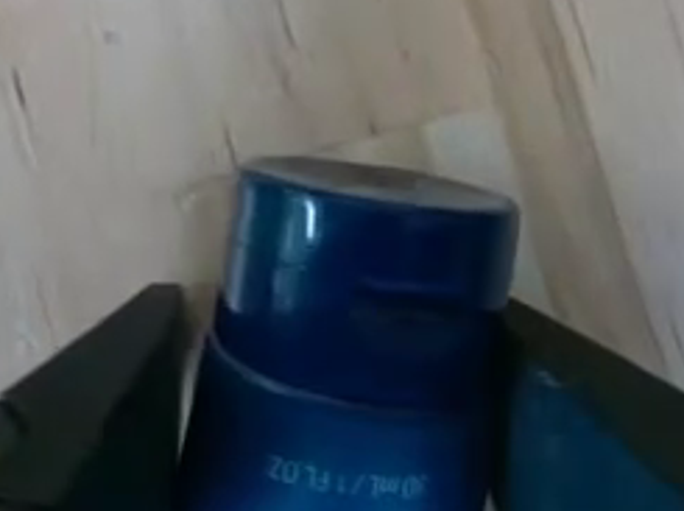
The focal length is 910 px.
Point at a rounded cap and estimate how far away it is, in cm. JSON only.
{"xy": [361, 283], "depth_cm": 8.7}
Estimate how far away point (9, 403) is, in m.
0.07
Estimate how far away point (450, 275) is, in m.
0.09
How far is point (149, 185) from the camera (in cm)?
10.5
